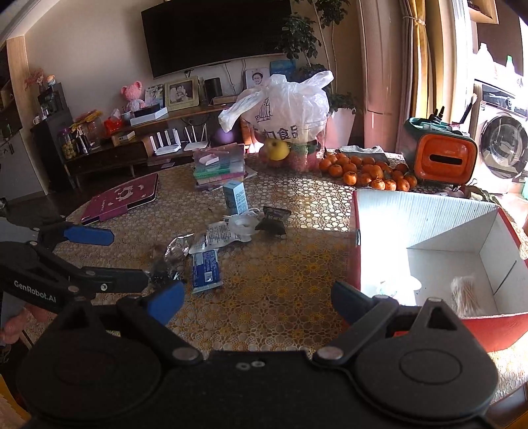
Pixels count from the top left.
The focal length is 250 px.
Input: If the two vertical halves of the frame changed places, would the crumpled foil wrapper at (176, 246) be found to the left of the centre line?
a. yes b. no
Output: b.
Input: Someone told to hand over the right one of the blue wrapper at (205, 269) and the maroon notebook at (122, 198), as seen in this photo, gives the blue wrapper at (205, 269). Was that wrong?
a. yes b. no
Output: b.
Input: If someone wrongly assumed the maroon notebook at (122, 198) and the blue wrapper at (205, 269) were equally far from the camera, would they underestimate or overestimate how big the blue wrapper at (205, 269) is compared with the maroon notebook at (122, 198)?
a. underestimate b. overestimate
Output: b.
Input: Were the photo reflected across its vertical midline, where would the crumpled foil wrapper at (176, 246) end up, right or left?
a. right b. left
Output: a.
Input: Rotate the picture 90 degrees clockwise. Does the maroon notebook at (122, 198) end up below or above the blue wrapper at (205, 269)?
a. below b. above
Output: b.
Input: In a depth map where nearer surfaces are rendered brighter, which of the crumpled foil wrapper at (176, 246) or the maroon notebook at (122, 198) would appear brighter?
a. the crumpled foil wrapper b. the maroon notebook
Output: a.
